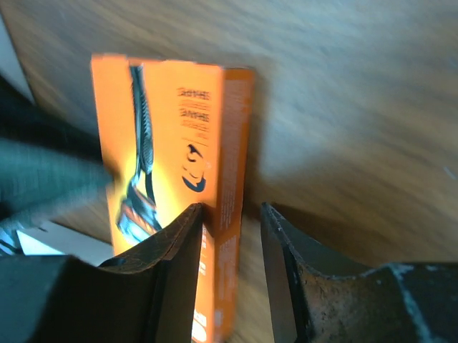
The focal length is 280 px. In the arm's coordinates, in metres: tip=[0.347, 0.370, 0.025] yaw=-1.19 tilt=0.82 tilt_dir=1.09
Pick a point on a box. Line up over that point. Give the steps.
Box: at (184, 157)
Going straight down, the gripper lands at: (232, 209)
Offset right in the picture ≈ -0.020 m
Offset up in the picture ≈ 0.028 m
Picture right, in the arm's axes = (cos(yaw), sin(yaw)) = (cos(-1.19), sin(-1.19)) = (0.372, -0.928)
Picture up, in the arm's axes = (-sin(yaw), cos(yaw)) = (0.928, 0.372)
Move = offset right × picture right + offset up × picture up = -0.020 × (0.372, -0.928) + 0.028 × (0.928, 0.372) = (0.019, 0.029) m
Target = tip + move = (0.347, 0.370) + (0.019, 0.029) = (0.366, 0.399) m
Distance to move = √(0.019² + 0.029²) = 0.035 m
Already lined up (within 0.02 m)? 0.035 ≥ 0.02, so no
